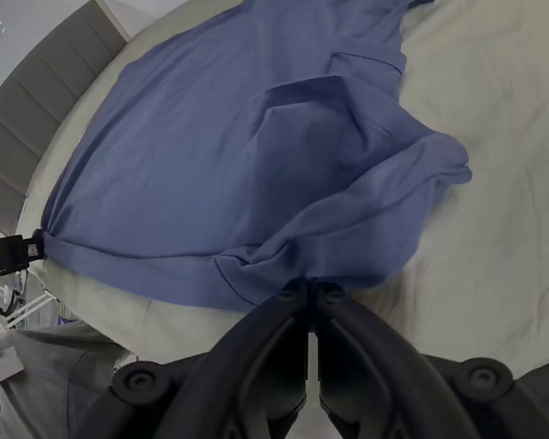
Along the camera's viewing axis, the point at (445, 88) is 122 millimetres out.
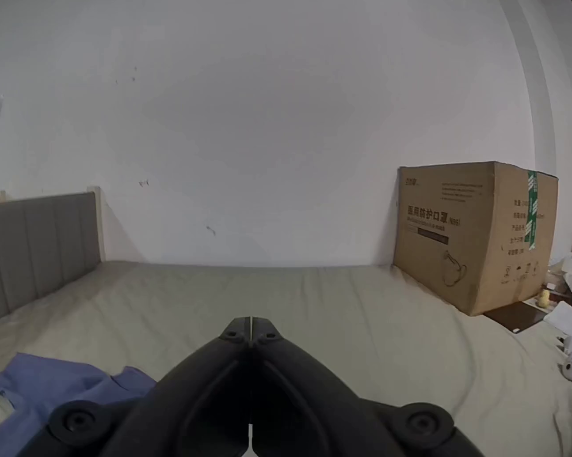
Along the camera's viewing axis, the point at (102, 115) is 955 millimetres out.
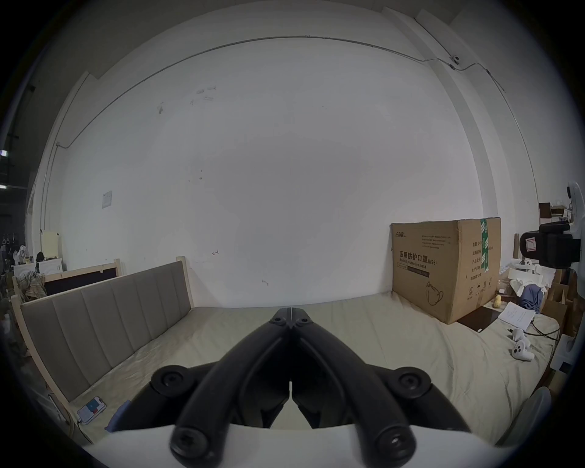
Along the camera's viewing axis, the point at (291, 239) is 1130 millimetres out.
